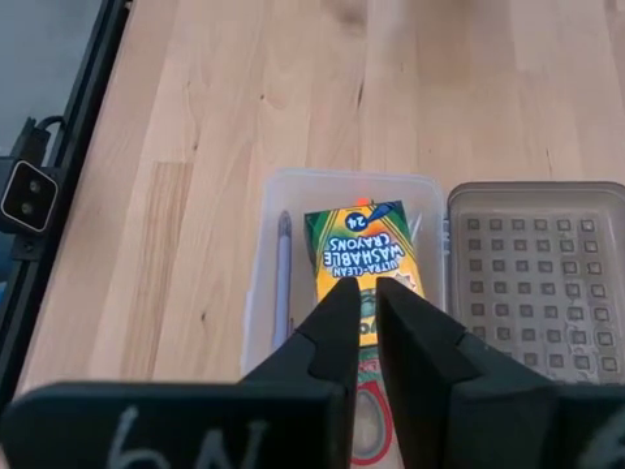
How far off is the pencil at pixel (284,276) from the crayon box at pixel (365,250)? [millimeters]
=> Approx. 73 mm
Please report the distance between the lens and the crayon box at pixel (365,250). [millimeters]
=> Approx. 289 mm
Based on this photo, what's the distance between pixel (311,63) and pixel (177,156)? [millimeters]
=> Approx. 154 mm
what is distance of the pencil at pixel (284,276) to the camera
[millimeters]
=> Approx. 329 mm
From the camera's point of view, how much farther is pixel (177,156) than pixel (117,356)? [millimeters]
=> Approx. 59 mm
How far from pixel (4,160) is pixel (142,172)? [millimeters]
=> Approx. 95 mm
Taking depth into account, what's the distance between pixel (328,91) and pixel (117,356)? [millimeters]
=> Approx. 281 mm
